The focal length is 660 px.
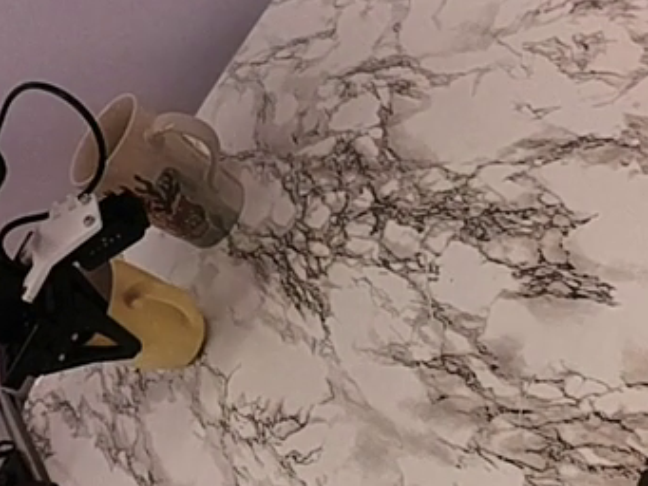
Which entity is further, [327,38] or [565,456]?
[327,38]

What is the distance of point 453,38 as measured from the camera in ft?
1.675

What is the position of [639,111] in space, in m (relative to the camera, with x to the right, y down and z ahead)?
(0.194, -0.079, 0.366)

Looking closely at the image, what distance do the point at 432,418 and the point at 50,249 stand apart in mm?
254

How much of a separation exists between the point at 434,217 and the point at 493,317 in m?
0.093

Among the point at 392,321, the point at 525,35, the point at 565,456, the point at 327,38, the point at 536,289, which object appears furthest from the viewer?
the point at 327,38

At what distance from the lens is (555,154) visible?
39.6 cm

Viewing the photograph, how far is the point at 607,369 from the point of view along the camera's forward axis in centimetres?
31.5

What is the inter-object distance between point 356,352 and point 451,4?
0.309m

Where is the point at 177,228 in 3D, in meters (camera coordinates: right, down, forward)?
(-0.128, -0.012, 0.567)

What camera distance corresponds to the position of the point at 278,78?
2.169 ft

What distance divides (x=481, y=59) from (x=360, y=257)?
0.582ft

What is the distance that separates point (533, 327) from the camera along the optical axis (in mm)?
356

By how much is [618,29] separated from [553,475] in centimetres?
29.4

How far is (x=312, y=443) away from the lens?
421mm

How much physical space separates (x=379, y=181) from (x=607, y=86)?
183mm

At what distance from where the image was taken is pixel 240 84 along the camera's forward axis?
710 millimetres

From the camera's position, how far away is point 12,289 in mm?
387

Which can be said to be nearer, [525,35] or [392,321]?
[392,321]

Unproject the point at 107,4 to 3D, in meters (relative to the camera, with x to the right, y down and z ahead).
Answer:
(-0.260, -0.280, 0.716)

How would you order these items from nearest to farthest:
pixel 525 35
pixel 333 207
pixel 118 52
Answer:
pixel 525 35 → pixel 333 207 → pixel 118 52

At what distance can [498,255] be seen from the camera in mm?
393

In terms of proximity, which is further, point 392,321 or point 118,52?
point 118,52
